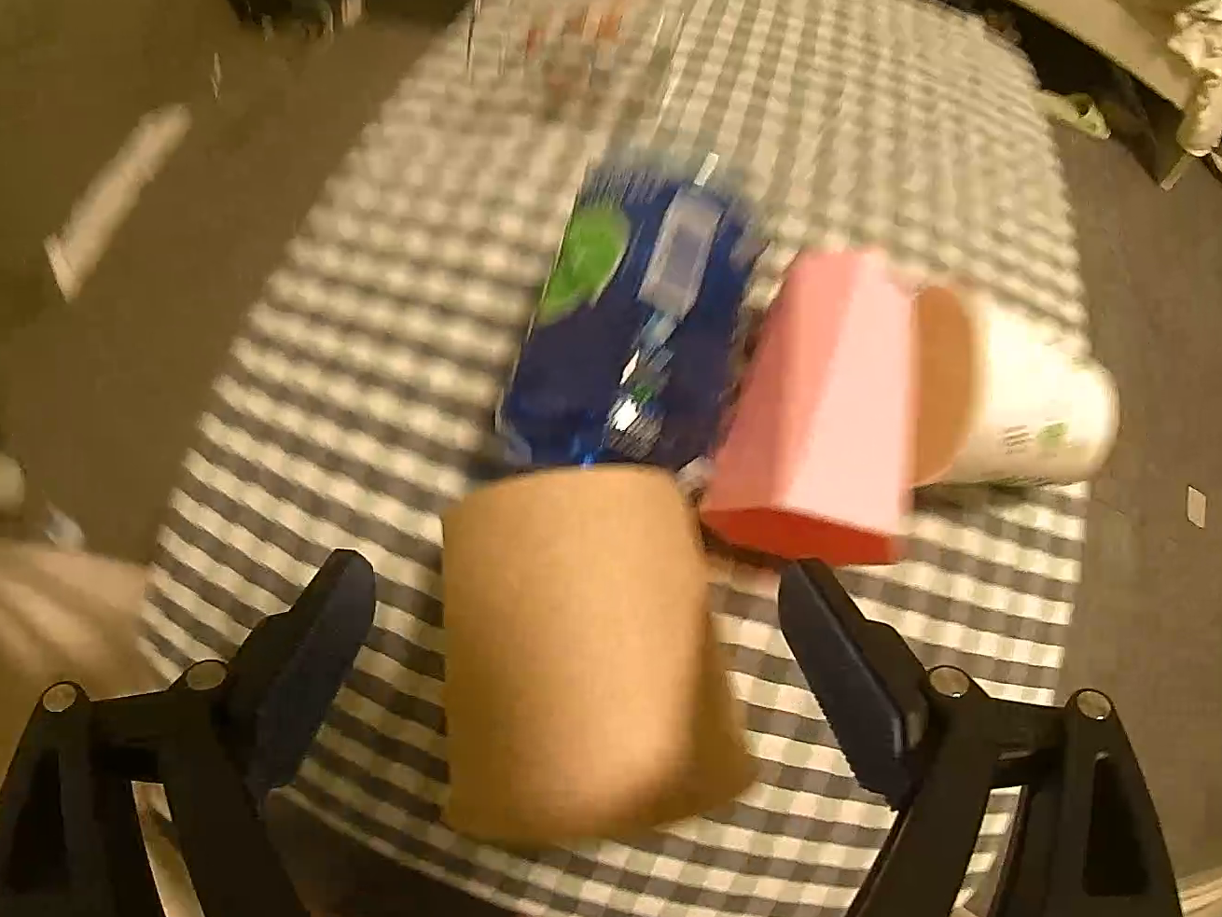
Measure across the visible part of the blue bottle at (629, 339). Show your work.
Real span ≈ 6.4 cm
Endpoints: (538, 306), (736, 379)
Apparent span = √((736 − 538)² + (379 − 306)²) = 211 px
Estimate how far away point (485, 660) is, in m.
0.121
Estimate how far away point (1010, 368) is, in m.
0.140
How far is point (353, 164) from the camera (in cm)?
27.1
